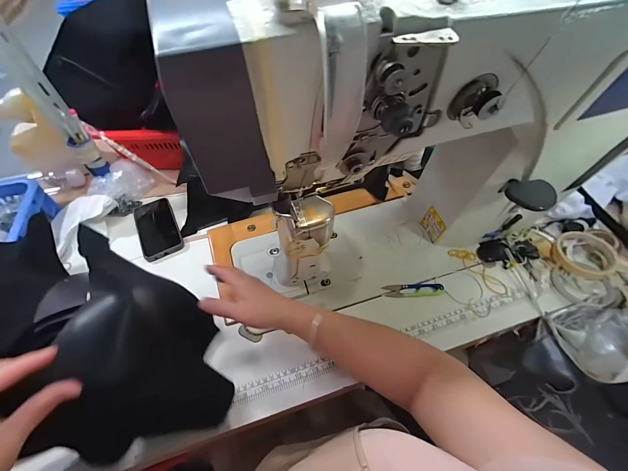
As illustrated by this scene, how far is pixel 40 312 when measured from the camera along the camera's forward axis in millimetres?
392

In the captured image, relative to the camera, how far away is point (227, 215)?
0.614m

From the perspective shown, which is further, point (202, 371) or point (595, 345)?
point (595, 345)

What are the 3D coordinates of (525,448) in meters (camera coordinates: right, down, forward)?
(0.174, 0.175, 0.253)

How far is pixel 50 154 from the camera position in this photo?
25.57 inches

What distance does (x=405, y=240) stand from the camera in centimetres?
56.3

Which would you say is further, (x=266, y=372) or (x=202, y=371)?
(x=266, y=372)

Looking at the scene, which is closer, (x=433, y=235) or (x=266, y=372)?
(x=266, y=372)

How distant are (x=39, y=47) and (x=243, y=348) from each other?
598mm

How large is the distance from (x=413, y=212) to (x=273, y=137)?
44.0cm

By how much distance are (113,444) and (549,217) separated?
77.3cm

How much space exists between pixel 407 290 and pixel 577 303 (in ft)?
0.874

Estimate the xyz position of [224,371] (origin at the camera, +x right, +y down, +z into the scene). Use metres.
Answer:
(-0.133, 0.201, 0.442)

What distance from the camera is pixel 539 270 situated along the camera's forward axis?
1.735 feet

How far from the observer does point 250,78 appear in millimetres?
175

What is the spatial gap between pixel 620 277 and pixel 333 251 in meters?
0.480

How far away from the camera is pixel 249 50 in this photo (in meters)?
0.164

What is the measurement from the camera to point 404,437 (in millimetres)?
297

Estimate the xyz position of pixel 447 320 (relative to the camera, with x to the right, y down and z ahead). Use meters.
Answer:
(0.213, 0.135, 0.486)

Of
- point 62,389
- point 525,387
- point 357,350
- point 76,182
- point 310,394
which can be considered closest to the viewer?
point 62,389

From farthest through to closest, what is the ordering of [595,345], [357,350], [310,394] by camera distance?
[595,345]
[310,394]
[357,350]

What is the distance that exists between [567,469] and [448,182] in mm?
353

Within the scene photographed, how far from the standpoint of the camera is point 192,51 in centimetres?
15.8
